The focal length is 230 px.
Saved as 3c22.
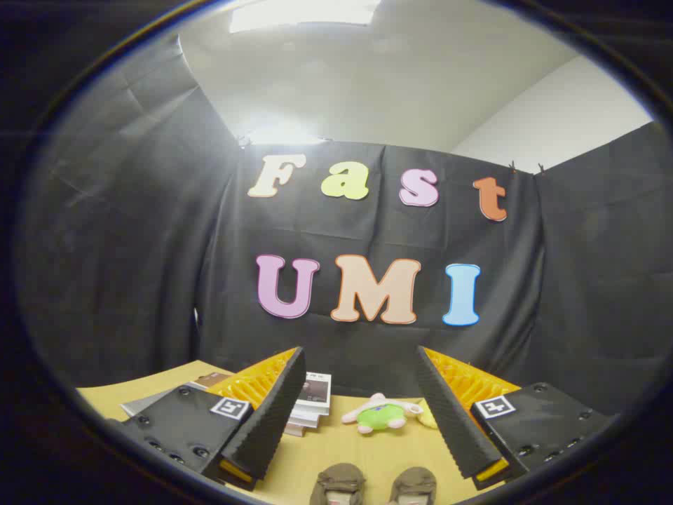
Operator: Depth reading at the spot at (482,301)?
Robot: 85.5 centimetres
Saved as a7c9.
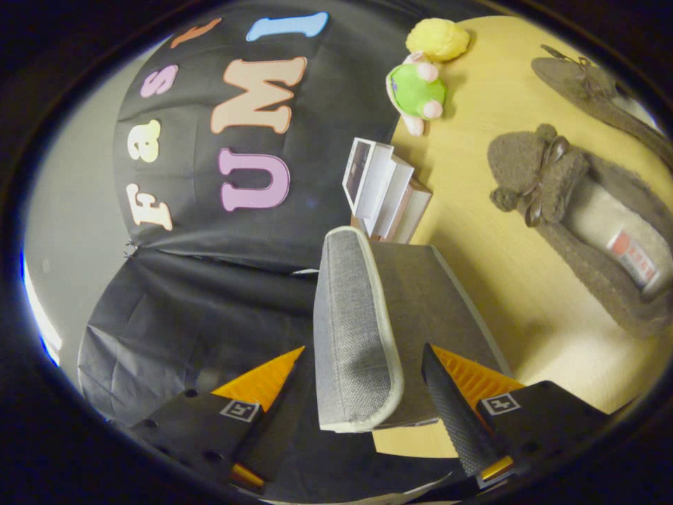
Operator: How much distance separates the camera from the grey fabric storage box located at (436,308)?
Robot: 22.6 centimetres
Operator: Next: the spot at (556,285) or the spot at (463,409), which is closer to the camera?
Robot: the spot at (463,409)
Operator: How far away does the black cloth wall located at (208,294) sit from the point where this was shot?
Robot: 92.8 centimetres
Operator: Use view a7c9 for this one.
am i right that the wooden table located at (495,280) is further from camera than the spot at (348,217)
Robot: no
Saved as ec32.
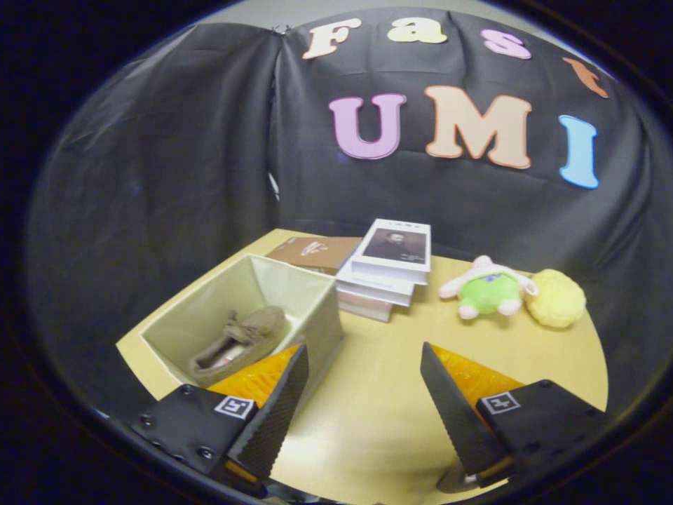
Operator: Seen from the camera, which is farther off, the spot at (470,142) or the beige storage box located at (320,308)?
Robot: the spot at (470,142)
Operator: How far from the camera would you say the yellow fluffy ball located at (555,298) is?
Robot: 32.5 centimetres
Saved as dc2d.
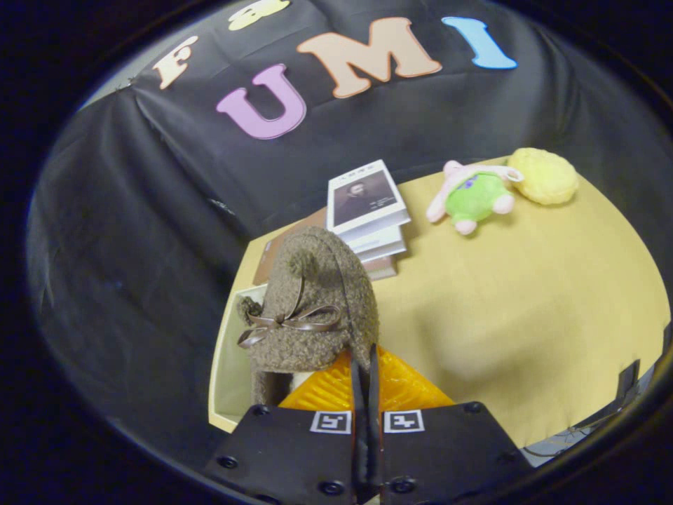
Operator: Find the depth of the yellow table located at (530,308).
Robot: 26.6 centimetres
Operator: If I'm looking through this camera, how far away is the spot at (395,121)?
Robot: 61.8 centimetres
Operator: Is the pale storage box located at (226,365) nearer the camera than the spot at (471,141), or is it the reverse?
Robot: the pale storage box located at (226,365)
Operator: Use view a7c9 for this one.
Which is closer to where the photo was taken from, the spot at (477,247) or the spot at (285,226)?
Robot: the spot at (477,247)
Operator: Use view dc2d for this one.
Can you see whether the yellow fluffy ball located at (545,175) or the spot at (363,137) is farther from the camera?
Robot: the spot at (363,137)
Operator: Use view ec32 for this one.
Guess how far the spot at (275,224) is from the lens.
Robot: 108.0 centimetres
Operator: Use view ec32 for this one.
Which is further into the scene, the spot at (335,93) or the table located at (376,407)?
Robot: the spot at (335,93)
